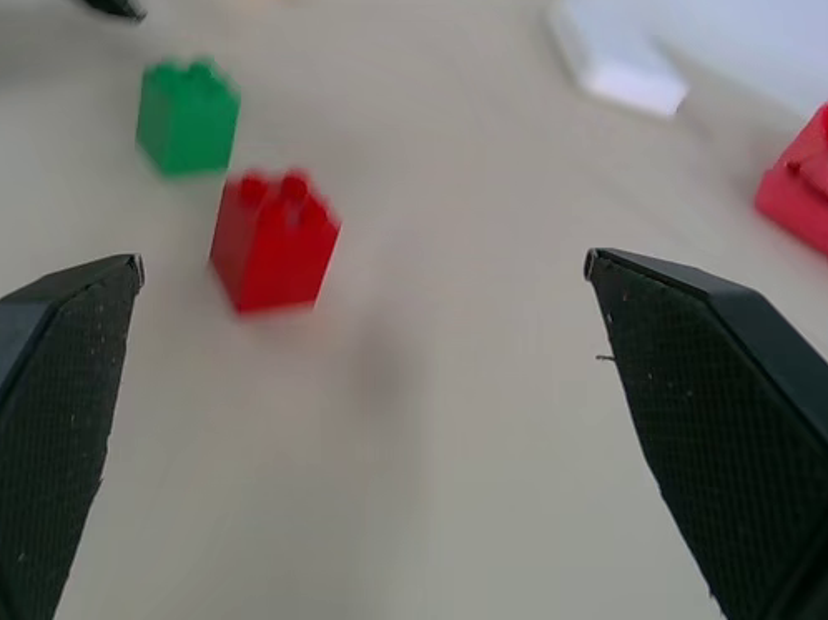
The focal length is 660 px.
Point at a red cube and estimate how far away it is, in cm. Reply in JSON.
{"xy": [275, 230], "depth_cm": 20.8}
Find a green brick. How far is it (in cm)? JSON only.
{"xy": [190, 105], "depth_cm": 26.2}
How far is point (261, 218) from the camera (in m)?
0.207
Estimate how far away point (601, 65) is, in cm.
51.3
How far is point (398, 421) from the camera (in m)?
0.204
